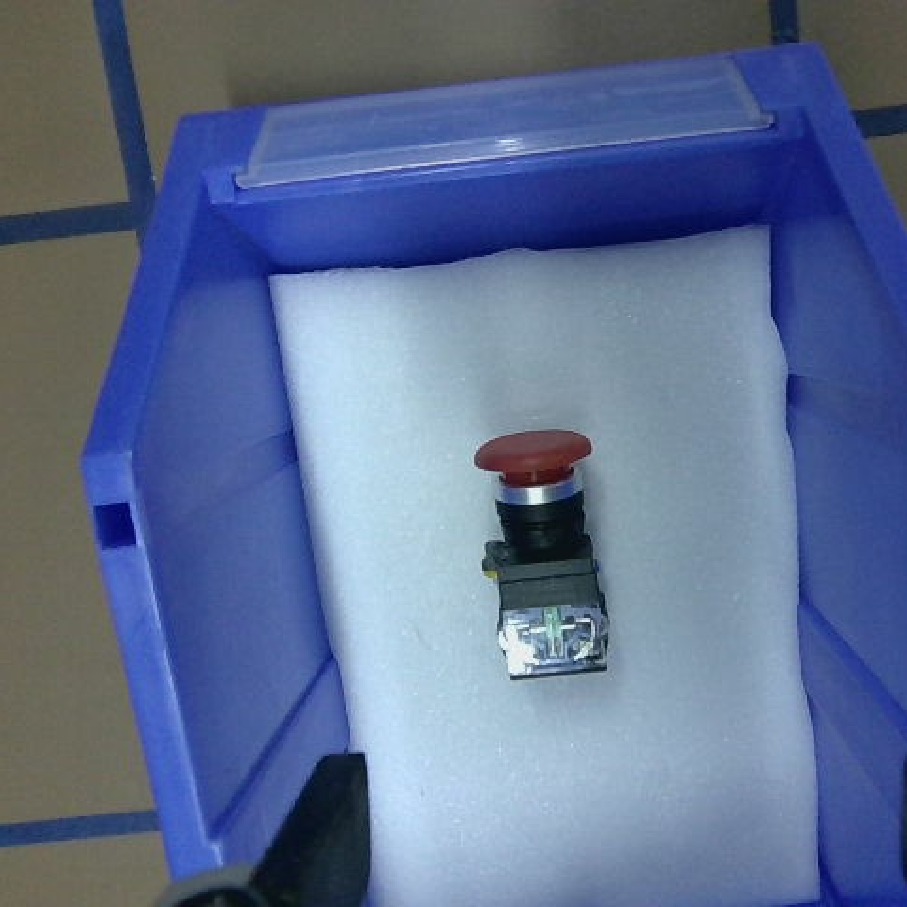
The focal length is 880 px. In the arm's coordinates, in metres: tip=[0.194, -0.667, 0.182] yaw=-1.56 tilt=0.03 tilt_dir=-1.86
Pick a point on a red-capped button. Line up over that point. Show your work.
Red-capped button: pixel (530, 458)
Spot straight below the gripper: (602, 565)
Gap right in the image ~ -0.024 m
Gap up in the image ~ 0.043 m
Image right, in the arm's axes = (cos(yaw), sin(yaw)) = (cos(-1.56), sin(-1.56)) = (0.011, -1.000)
Image up, in the arm's axes = (-sin(yaw), cos(yaw)) = (1.000, 0.011)
Move = gap right * image right + gap up * image up = -0.024 * (0.011, -1.000) + 0.043 * (1.000, 0.011) = (0.043, 0.024) m
Target = tip + move = (0.194, -0.667) + (0.043, 0.024) = (0.237, -0.643) m
Distance to move = sqrt(0.043**2 + 0.024**2) = 0.049 m
Lined up before the move (within 0.02 m)? 0.049 >= 0.02, so no
